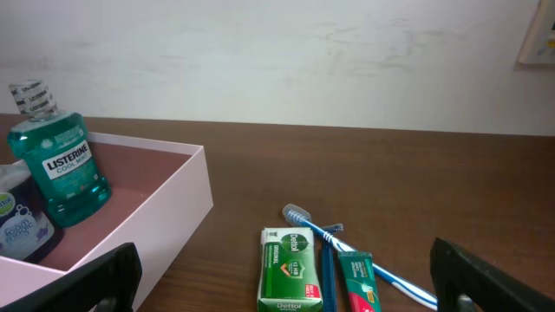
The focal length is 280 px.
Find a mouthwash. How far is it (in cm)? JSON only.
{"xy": [47, 139], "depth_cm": 30.3}
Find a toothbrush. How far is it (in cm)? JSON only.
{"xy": [297, 217], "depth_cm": 33.3}
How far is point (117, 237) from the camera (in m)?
0.213
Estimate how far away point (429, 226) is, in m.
0.347
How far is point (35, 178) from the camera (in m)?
0.310
